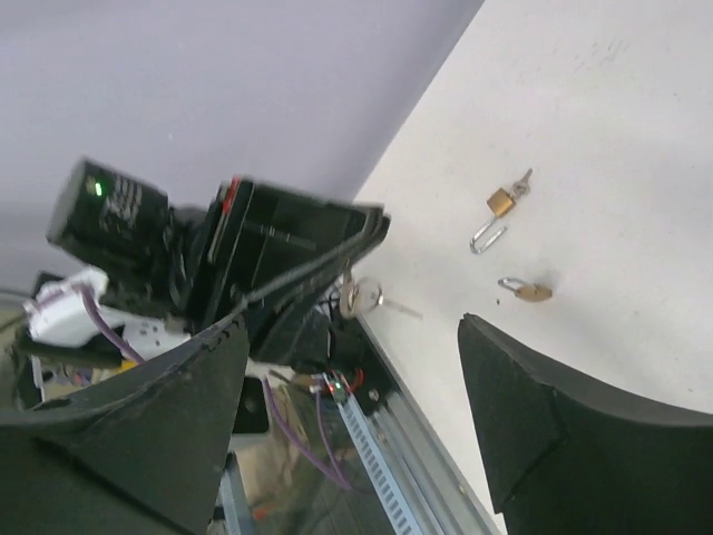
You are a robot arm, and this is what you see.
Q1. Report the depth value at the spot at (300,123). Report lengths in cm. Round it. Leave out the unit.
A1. 76

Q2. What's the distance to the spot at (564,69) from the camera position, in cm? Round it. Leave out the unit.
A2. 53

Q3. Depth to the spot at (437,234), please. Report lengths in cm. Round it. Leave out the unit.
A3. 62

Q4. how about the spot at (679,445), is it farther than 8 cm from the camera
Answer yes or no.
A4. no

